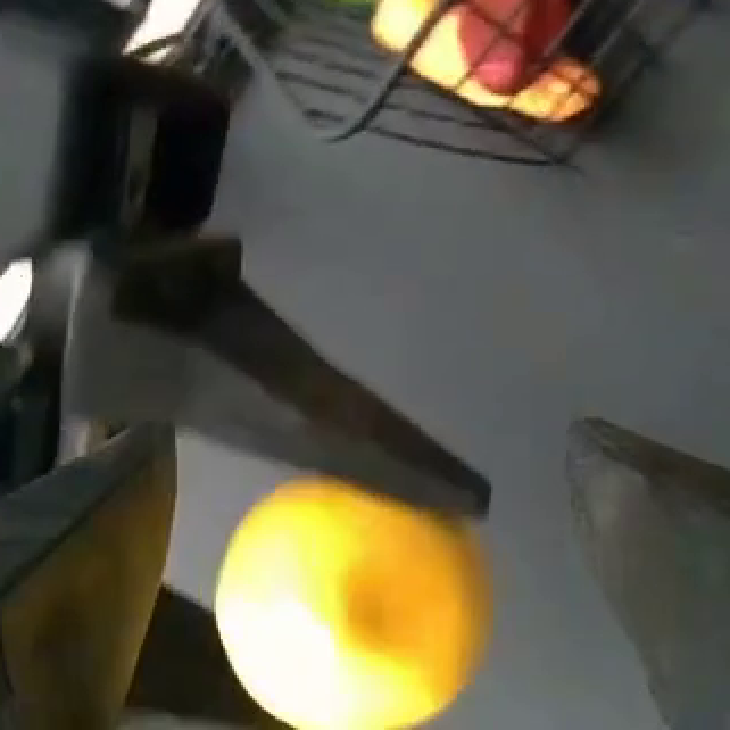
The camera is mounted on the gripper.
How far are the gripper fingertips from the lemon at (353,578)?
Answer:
About 25 millimetres.
